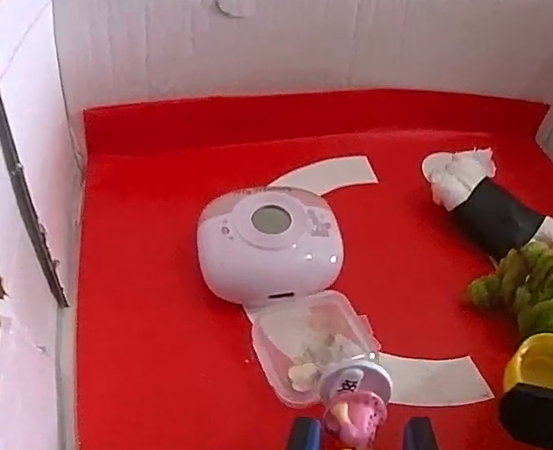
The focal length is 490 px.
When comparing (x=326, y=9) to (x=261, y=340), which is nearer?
(x=261, y=340)

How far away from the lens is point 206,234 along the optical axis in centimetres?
16.7

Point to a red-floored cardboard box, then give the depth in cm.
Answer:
(282, 20), 20.8 cm

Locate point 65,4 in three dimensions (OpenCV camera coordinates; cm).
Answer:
(-9.0, -9.3, 17.5)

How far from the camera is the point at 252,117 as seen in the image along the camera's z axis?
0.232 m

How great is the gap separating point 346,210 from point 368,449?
0.120 metres

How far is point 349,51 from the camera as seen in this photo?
0.224 meters

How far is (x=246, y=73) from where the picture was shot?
22.1cm

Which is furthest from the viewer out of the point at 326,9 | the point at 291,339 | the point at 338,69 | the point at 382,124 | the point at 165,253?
the point at 382,124

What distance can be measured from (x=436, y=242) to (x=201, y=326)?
0.106 metres

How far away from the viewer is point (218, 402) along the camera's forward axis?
14.2 centimetres

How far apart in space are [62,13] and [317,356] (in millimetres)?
169

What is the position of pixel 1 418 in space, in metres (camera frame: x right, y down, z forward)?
(-0.065, 0.040, 0.093)

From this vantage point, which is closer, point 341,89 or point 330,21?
point 330,21

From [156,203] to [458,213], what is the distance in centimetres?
13.1

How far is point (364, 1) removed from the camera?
0.684 feet

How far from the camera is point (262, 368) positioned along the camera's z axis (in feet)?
0.498

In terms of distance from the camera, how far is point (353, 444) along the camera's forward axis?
109 millimetres
